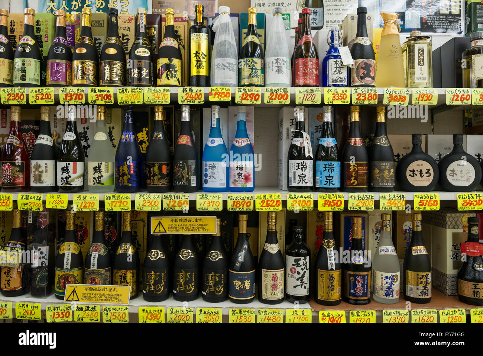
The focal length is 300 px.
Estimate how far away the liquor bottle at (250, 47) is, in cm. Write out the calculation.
Edges: (251, 6), (251, 86)
Physical size: about 33.8 cm
Size in pixels = 86 - 6 = 80 px
Distance = focal length * physical size / size in pixels = 300 * 33.8 / 80 = 126.8 cm
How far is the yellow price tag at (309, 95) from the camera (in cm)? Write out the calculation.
Edges: (295, 95), (321, 95)
Physical size: about 10.3 cm
Size in pixels = 321 - 295 = 26 px
Distance = focal length * physical size / size in pixels = 300 * 10.3 / 26 = 118.8 cm
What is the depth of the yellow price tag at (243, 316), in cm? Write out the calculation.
Edges: (228, 315), (255, 315)
Physical size: about 10.4 cm
Size in pixels = 255 - 228 = 27 px
Distance = focal length * physical size / size in pixels = 300 * 10.4 / 27 = 115.6 cm
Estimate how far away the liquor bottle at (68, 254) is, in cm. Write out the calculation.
Edges: (70, 210), (58, 298)
Physical size: about 39.3 cm
Size in pixels = sqrt((70 - 58)^2 + (298 - 210)^2) = 89 px
Distance = focal length * physical size / size in pixels = 300 * 39.3 / 89 = 132.5 cm
